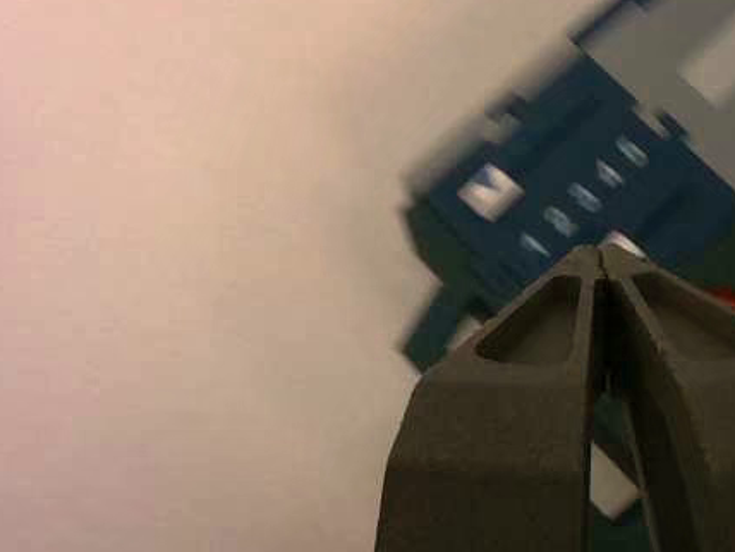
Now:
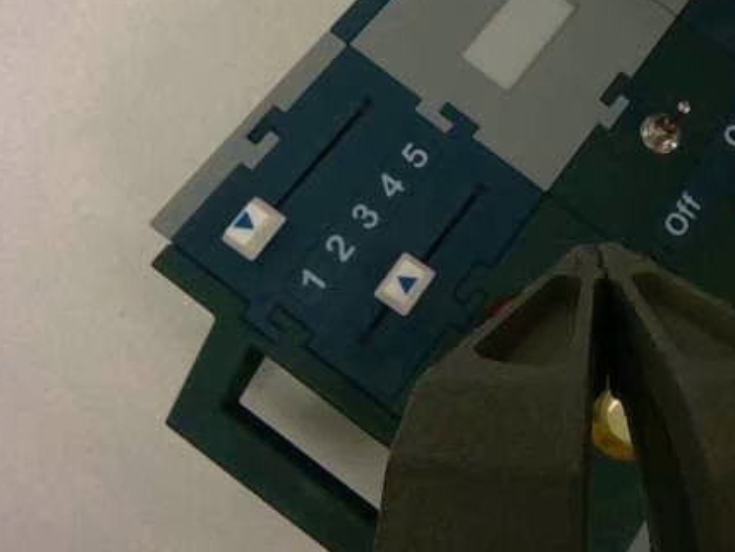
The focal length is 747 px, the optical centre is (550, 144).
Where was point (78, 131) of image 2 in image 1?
[318, 106]
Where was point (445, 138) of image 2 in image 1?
[659, 140]
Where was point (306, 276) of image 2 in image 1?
[528, 241]
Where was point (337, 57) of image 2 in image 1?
[568, 58]
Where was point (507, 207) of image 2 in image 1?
[709, 208]
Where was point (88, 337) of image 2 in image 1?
[304, 284]
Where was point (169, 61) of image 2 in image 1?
[400, 57]
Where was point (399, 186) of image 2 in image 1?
[614, 175]
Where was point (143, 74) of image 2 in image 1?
[377, 66]
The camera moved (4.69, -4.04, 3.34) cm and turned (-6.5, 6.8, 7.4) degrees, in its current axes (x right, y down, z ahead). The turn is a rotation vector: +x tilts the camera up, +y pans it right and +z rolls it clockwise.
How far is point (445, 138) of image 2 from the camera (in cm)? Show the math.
In image 1: (659, 140)
Lens distortion: small
Corrected for the turn = (659, 140) rotated by (6.5, -6.8, -7.4) degrees = (563, 47)
Disparity in x = 563 - 445 = 118 px
Pixels from centre = 563 - 550 = 13 px
Depth = (focal length * move right - pixels from centre * move ahead) / disparity = (747 * 4.69 - 13 * 3.34) / 118 = (3503.43 - 43.42) / 118 = 3460.01 / 118 = 29.3 cm
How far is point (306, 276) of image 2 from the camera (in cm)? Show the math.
In image 1: (528, 241)
Lens distortion: small
Corrected for the turn = (528, 241) rotated by (6.5, -6.8, -7.4) degrees = (447, 164)
Disparity in x = 447 - 306 = 141 px
Pixels from centre = 447 - 550 = -103 px
Depth = (focal length * move right - pixels from centre * move ahead) / disparity = (747 * 4.69 - (-103) * 3.34) / 141 = (3503.43 - (-344.02)) / 141 = 3847.45 / 141 = 27.3 cm
